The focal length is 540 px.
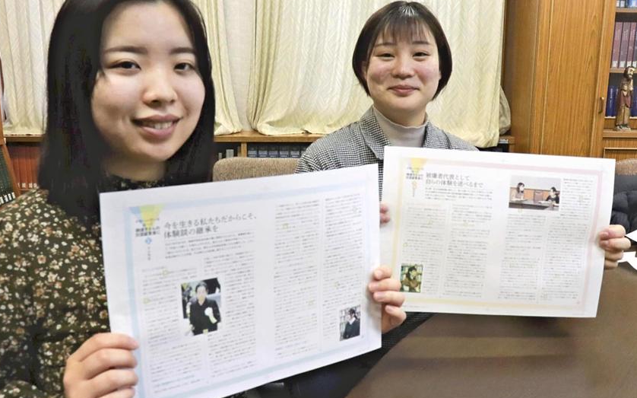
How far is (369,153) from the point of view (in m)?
1.52

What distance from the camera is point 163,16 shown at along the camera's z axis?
780mm

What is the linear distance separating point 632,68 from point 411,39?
7.92 feet

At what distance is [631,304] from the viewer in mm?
1185

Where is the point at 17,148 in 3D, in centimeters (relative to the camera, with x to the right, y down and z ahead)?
(-196, -33, 351)

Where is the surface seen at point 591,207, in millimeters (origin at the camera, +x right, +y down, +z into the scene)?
(513, 16, 1024)

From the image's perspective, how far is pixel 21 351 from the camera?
2.43ft

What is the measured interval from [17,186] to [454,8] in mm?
2944

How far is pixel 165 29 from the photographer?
0.78 metres

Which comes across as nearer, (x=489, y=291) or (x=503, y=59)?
(x=489, y=291)

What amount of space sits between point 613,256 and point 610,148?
8.32 ft

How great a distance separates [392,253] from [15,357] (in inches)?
24.7

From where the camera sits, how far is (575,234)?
103cm

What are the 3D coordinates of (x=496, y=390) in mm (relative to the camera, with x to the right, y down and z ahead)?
(276, 295, 839)

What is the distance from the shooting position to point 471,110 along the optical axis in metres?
3.51

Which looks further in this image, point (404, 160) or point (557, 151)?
point (557, 151)

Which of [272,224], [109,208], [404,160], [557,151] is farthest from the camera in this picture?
[557,151]

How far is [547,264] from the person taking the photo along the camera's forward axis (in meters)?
1.03

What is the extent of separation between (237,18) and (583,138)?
2.23m

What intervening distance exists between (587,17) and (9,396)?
336cm

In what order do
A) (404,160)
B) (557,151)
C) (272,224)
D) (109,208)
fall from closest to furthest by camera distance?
1. (109,208)
2. (272,224)
3. (404,160)
4. (557,151)

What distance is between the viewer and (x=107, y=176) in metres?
0.83

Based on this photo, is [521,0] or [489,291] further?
[521,0]
